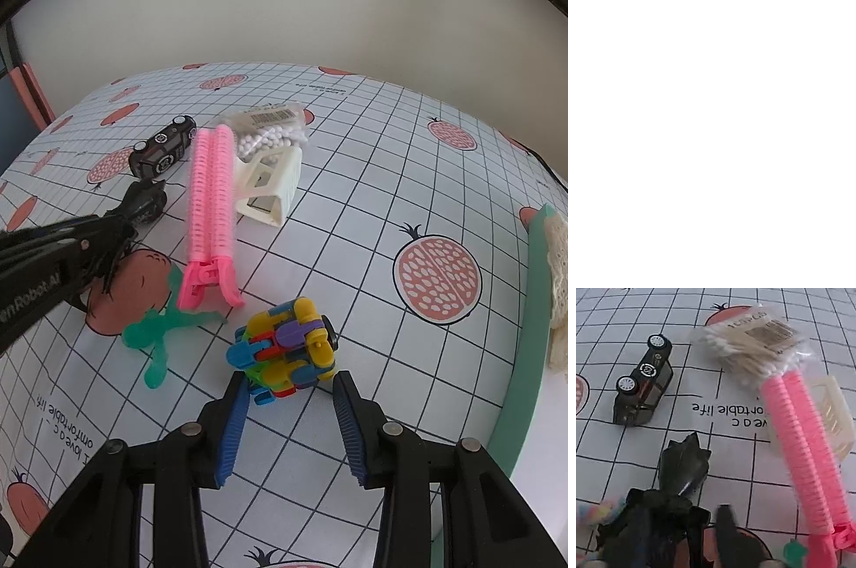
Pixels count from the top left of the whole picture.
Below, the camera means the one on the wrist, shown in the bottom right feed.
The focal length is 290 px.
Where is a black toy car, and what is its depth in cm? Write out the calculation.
Location: (645, 382)
Edge pixels: (629, 374), (664, 393)
Apparent size = sqrt((664 - 629)^2 + (393 - 374)^2) = 40 px
True size ≈ 2.6 cm
Distance from the camera = focal length * true size / apparent size = 290 * 2.6 / 40 = 18.9 cm
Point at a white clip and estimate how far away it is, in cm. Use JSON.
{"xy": [835, 417], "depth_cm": 15.2}
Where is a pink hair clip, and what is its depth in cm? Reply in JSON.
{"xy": [807, 454], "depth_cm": 12.7}
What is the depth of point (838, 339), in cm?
23.1
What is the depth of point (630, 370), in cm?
22.6
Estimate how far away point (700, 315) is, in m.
0.261
